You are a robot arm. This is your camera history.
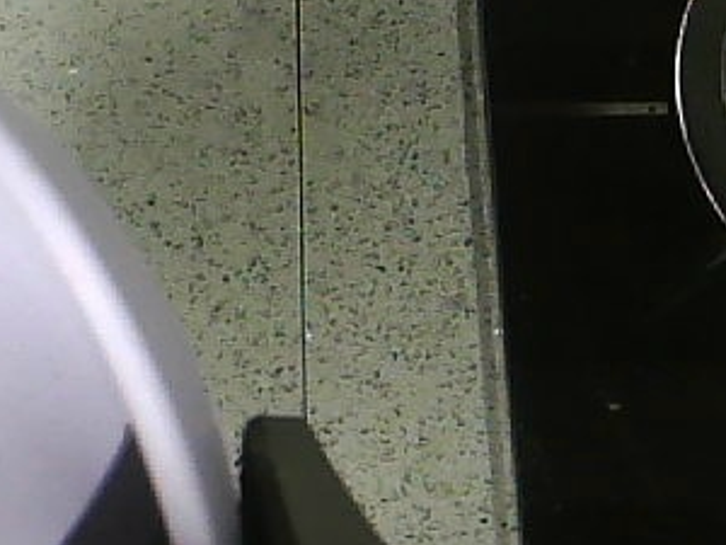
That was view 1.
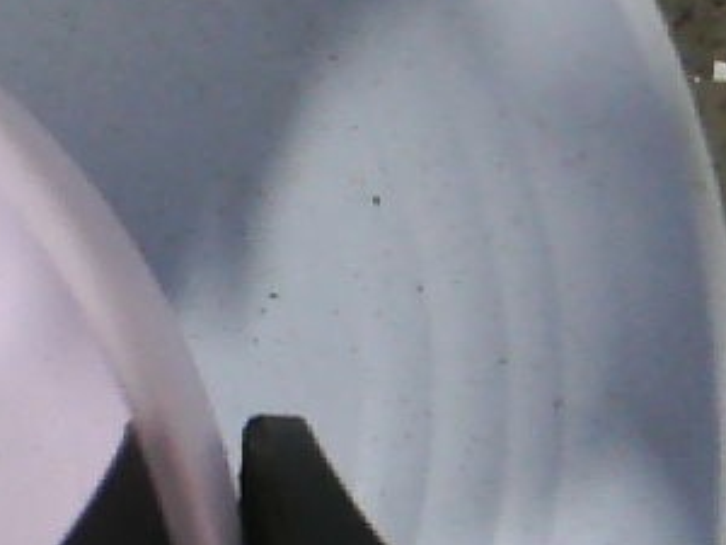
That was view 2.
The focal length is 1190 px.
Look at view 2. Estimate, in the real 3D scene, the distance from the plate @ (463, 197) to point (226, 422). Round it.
0.04 m.
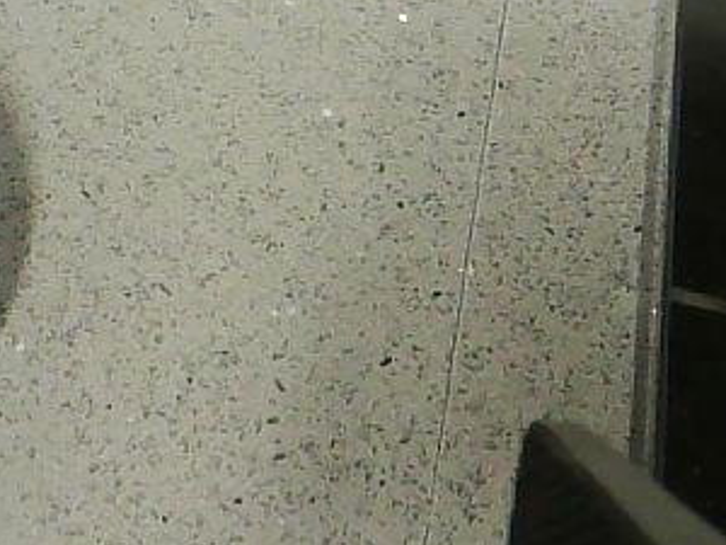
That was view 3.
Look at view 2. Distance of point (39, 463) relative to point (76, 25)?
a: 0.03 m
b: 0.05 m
b
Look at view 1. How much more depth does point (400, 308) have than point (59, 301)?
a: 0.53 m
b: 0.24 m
b
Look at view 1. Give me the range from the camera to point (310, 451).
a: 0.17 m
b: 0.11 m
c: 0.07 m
b
